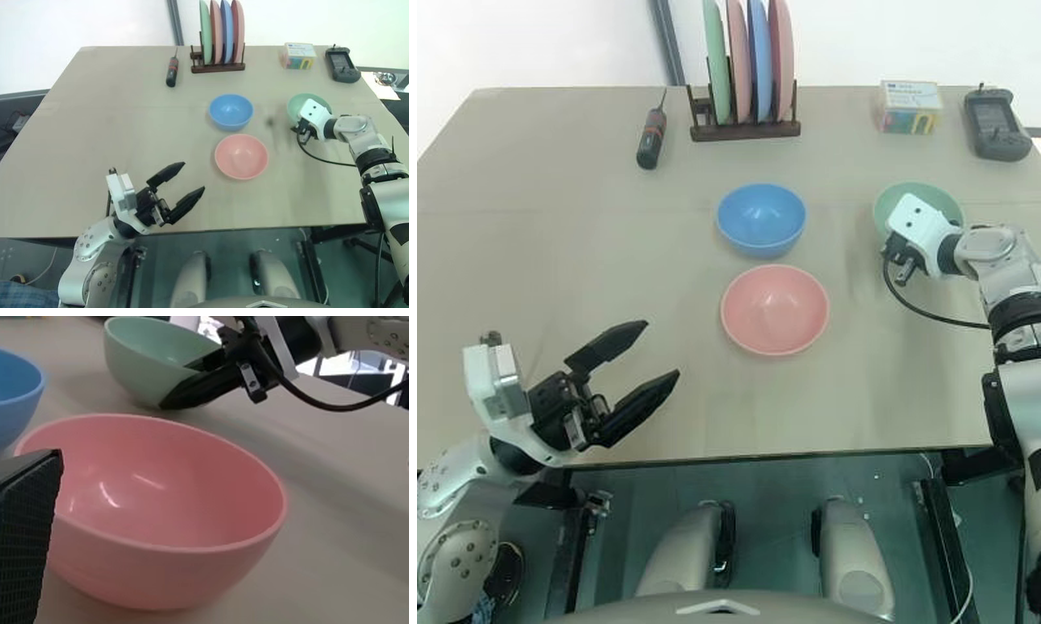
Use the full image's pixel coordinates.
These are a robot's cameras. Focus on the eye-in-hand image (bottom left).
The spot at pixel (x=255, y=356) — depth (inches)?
about 16.0 in
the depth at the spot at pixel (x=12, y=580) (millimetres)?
about 77 mm
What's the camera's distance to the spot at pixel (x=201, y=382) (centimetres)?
about 43.5 cm
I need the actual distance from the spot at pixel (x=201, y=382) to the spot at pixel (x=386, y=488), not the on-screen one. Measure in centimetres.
about 17.4 cm
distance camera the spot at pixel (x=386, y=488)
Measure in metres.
about 0.430 m
